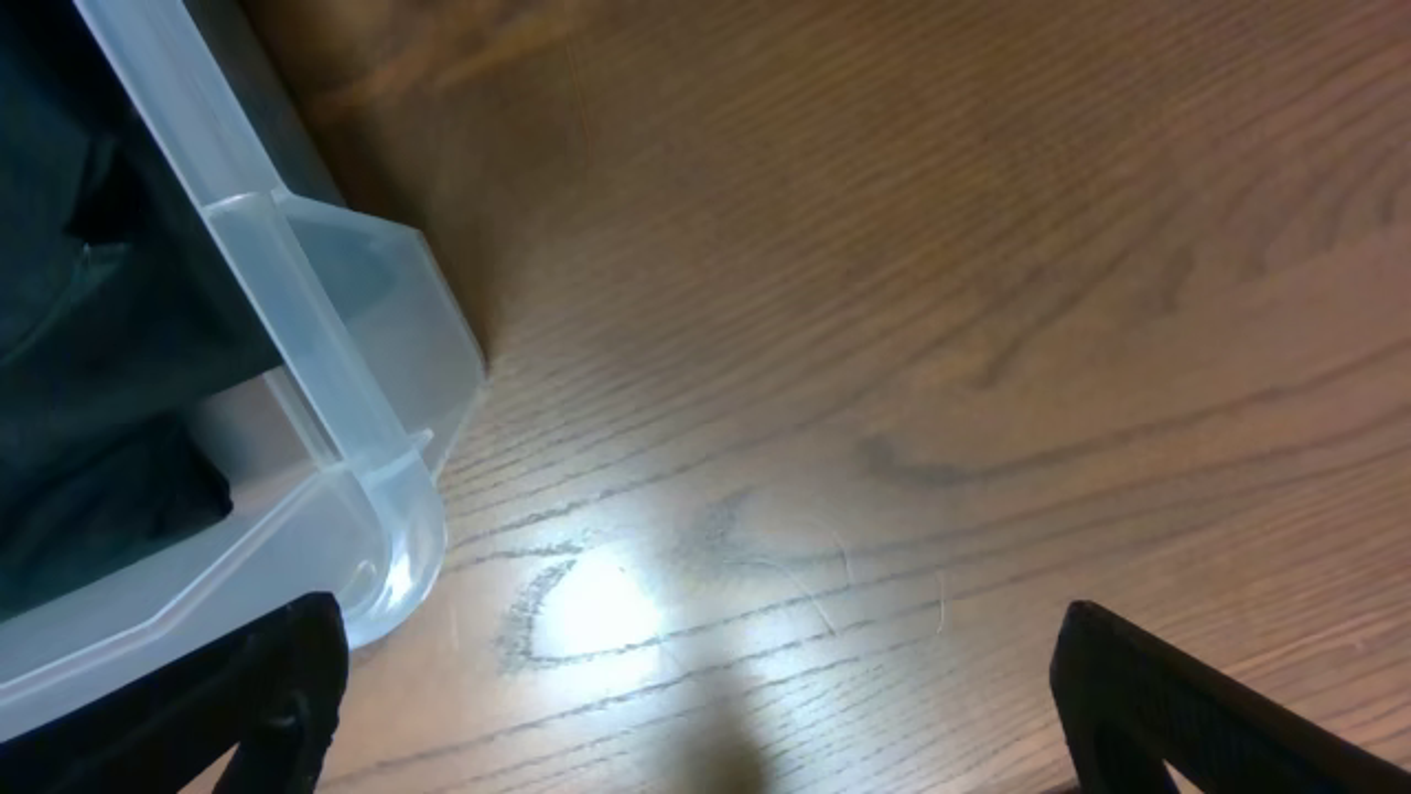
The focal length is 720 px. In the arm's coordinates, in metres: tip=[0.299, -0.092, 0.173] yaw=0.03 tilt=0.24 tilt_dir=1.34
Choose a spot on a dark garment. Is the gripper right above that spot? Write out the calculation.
Dark garment: pixel (128, 323)
Going straight down, the gripper lands at: (672, 388)
Offset right in the picture ≈ -0.152 m
Offset up in the picture ≈ 0.033 m
Picture right, in the arm's axes = (cos(yaw), sin(yaw)) = (cos(0.03), sin(0.03)) = (1.000, 0.030)
Picture up, in the arm's axes = (-sin(yaw), cos(yaw)) = (-0.030, 1.000)
Move = offset right × picture right + offset up × picture up = -0.152 × (1.000, 0.030) + 0.033 × (-0.030, 1.000) = (-0.153, 0.028) m
Goal = tip + move = (0.299, -0.092) + (-0.153, 0.028) = (0.146, -0.064) m
Length of the move = √((-0.153)² + 0.028²) = 0.156 m
Lined up (within 0.02 m)? 0.156 ≥ 0.02, so no
